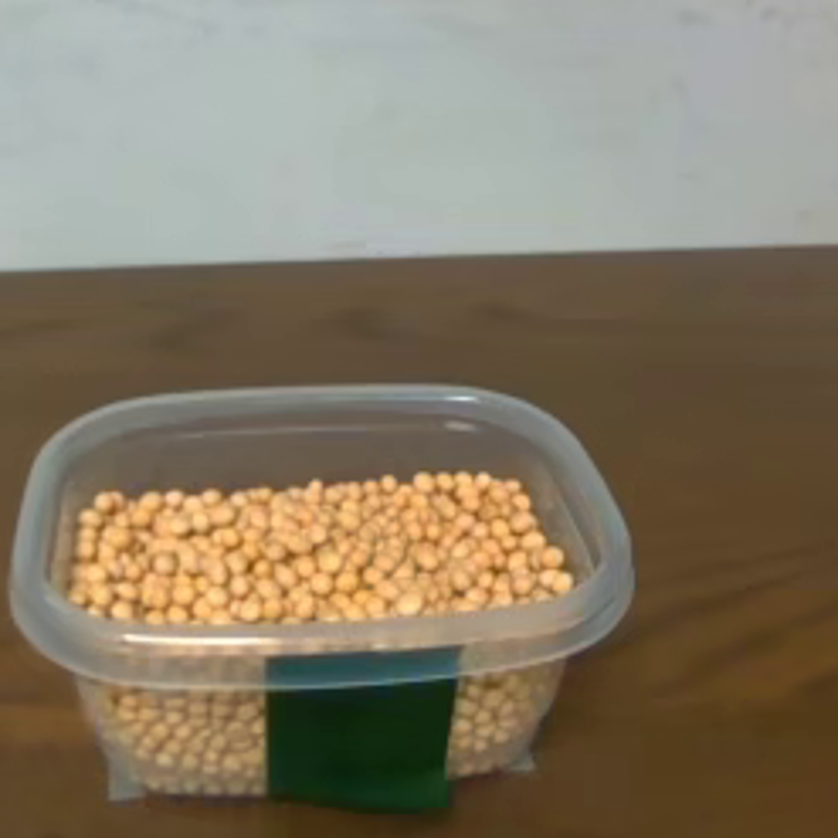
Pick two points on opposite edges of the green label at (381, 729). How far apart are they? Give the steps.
Physical size ≈ 4.6 cm
Opposite edges: (269, 729), (449, 729)
Size in the image = 449 − 269 = 180 px
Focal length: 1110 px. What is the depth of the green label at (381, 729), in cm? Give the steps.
Distance = focal length × physical size / size in the image = 1110 × 4.6 / 180 = 28.4 cm
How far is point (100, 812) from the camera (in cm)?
29.8
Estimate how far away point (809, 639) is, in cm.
35.5
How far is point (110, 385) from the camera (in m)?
0.499
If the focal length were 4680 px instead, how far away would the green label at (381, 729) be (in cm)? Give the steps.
Distance = focal length × physical size / size in the image = 4680 × 4.6 / 180 = 119.6 cm
